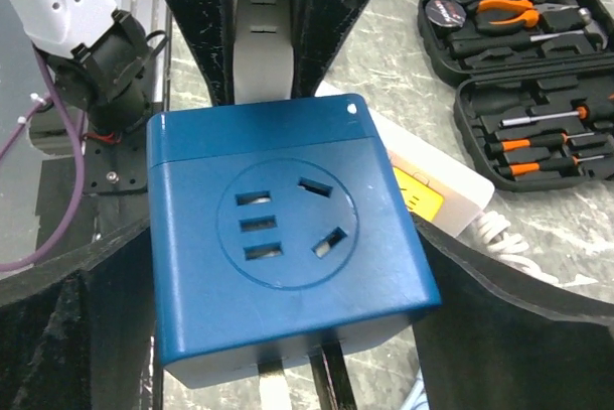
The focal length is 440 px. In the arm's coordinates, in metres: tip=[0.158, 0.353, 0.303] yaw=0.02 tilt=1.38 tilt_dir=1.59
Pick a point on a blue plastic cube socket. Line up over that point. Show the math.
Blue plastic cube socket: pixel (288, 229)
Going straight down, the gripper lands at: (284, 342)
Gap right in the picture ≈ 0.002 m
Gap up in the picture ≈ -0.022 m, ignoring height (the point only appears above the landing spot because of the viewpoint)
Picture right, in the arm's axes = (cos(yaw), sin(yaw)) = (cos(0.02), sin(0.02)) = (1.000, 0.020)
Picture up, in the arm's axes = (-sin(yaw), cos(yaw)) = (-0.020, 1.000)
Move = gap right × picture right + gap up × picture up = 0.002 × (1.000, 0.020) + (-0.022) × (-0.020, 1.000) = (0.002, -0.022) m
Goal = tip + move = (0.158, 0.353) + (0.002, -0.022) = (0.160, 0.331) m
Distance to move = √(0.002² + (-0.022)²) = 0.022 m
Lined up to begin with (within 0.02 m)? 0.022 ≥ 0.02, so no
